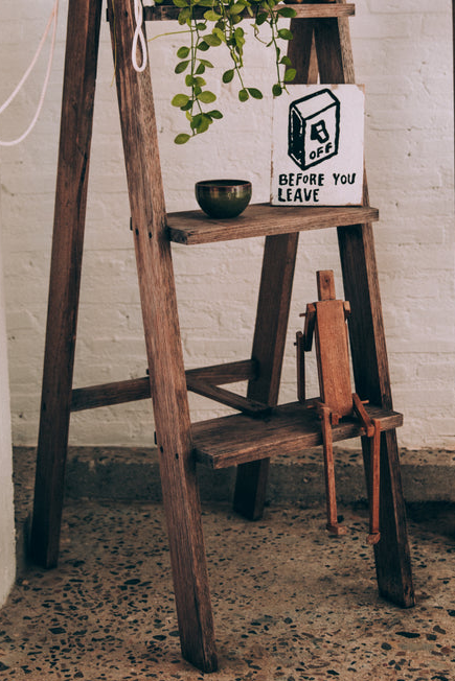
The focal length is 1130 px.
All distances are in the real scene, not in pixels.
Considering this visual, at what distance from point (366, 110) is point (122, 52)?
832 millimetres

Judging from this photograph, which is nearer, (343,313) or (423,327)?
(343,313)

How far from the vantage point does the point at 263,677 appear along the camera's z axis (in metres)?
2.13

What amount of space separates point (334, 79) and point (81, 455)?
1.21 metres

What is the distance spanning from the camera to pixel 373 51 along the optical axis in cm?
262

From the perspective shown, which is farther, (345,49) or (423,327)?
(423,327)

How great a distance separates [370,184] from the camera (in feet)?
8.84

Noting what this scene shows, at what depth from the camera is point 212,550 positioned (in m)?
2.62

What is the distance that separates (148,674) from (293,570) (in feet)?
1.54

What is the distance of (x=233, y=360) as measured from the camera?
2.82 metres

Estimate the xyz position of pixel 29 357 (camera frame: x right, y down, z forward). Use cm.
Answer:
(-48, 4, 283)

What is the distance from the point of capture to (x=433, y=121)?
266cm

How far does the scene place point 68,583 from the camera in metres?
2.51

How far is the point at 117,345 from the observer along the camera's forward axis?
111 inches

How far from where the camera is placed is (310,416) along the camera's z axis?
2279mm

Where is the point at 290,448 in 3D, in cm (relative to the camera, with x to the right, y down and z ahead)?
(12, 20, 213)

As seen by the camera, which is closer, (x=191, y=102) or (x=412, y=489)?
(x=191, y=102)

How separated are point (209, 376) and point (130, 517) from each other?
1.71 feet

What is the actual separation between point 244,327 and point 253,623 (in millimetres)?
763

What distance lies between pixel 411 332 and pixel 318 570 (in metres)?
0.63

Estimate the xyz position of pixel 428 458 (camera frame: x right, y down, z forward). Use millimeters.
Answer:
(497, 286, 2840)
